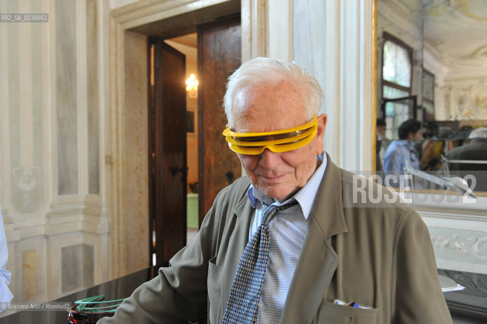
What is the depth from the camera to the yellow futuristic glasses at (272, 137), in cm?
78.7
